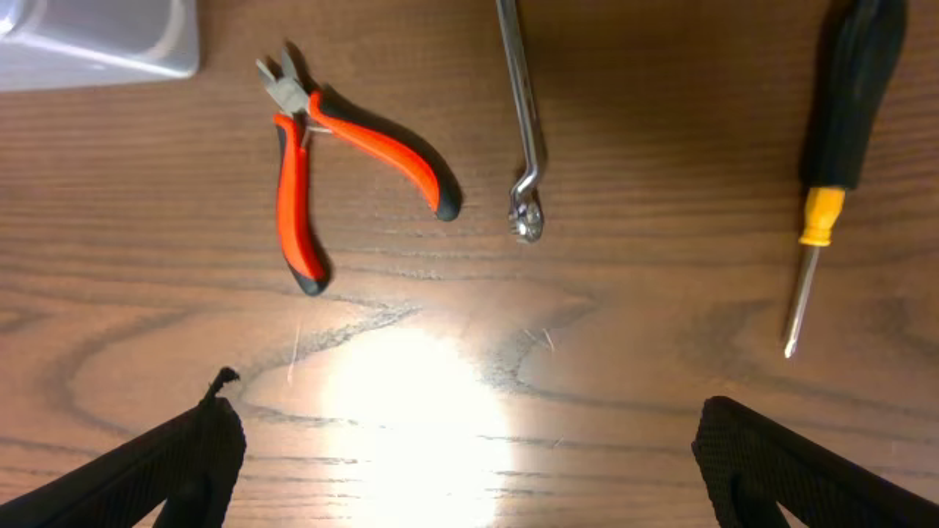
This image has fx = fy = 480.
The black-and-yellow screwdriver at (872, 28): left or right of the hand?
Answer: Right.
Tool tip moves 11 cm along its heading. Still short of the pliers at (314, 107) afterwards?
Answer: Yes.
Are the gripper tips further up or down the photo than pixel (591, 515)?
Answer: Up.
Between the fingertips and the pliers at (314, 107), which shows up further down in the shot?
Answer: The fingertips.
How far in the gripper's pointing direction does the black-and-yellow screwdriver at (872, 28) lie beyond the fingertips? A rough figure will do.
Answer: 13 cm.
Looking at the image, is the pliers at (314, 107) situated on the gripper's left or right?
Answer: Left.
